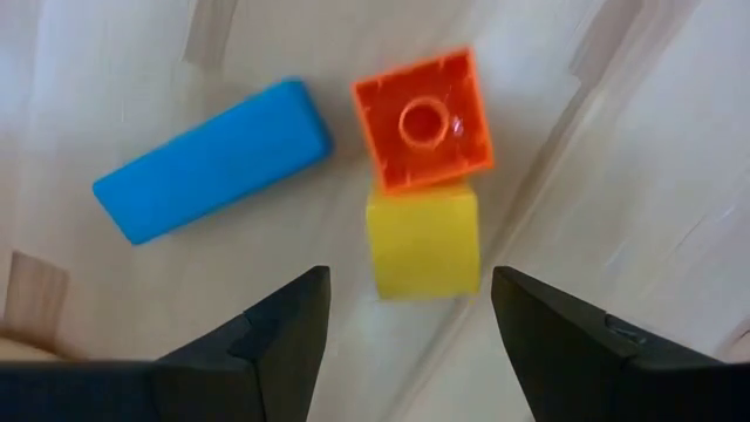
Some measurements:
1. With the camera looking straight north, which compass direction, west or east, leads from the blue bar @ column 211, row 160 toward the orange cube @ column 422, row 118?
east
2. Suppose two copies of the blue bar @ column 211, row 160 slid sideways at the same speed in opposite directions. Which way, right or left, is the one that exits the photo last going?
right
